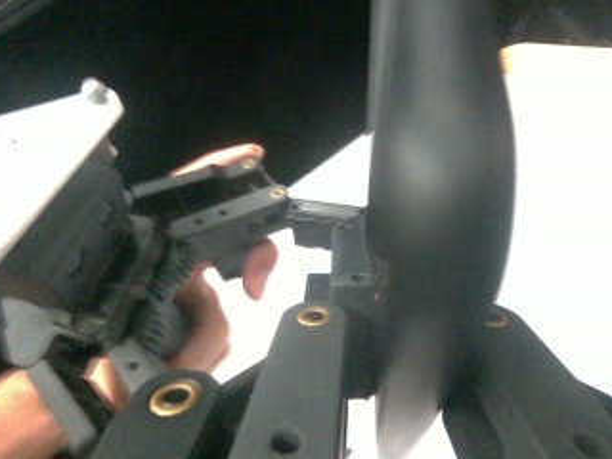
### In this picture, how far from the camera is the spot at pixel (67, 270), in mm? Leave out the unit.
148

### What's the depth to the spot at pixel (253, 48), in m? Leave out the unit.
0.948

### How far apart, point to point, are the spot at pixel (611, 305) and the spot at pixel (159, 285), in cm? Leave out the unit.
26.0

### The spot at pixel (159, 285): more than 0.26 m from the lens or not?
No

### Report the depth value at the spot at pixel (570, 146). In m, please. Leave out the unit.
0.352

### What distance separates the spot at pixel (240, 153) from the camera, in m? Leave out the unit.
0.201

